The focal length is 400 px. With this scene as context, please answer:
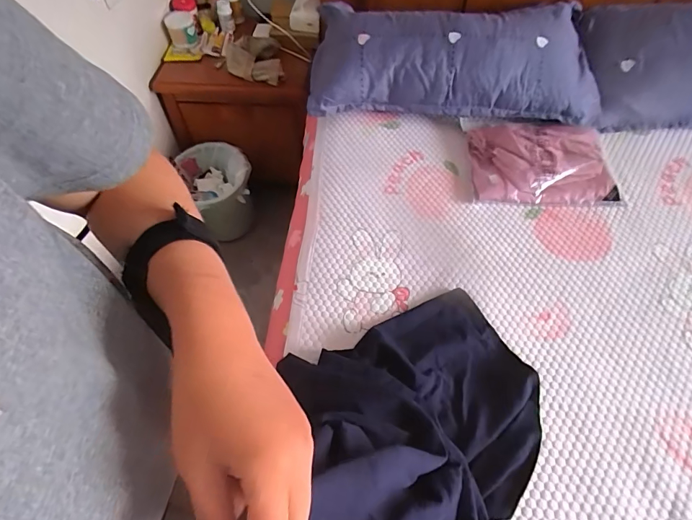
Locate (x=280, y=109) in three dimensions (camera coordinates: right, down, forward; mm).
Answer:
(-205, -472, 1261)

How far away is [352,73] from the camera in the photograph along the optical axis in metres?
0.958

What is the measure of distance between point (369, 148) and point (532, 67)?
42.2 centimetres

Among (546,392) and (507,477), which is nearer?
(507,477)

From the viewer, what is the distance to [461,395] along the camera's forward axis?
2.193 ft

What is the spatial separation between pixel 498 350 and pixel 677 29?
89.0 cm

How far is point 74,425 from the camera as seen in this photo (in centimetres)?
18.9

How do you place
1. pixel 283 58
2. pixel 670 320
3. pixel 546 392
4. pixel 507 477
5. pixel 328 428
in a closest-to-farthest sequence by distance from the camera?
1. pixel 328 428
2. pixel 507 477
3. pixel 546 392
4. pixel 670 320
5. pixel 283 58

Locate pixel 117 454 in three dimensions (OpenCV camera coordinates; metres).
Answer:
(-0.120, 0.101, 0.210)

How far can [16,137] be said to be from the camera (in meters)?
0.191

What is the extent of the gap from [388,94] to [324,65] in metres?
0.178

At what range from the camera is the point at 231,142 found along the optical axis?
1.405 metres

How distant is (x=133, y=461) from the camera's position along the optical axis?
21.8 centimetres

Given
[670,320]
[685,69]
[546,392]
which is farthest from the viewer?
[685,69]

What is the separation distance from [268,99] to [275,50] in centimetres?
16.2

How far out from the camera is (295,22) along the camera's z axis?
123.1 centimetres

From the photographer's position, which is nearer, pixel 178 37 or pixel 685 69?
pixel 685 69

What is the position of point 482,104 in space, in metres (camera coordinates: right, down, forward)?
(0.335, -0.380, 0.987)

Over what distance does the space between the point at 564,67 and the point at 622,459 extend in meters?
0.853

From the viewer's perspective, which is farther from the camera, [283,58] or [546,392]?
[283,58]

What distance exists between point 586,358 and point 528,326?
10.8 cm

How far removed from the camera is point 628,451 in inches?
25.17

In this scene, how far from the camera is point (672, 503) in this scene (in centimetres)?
59.9
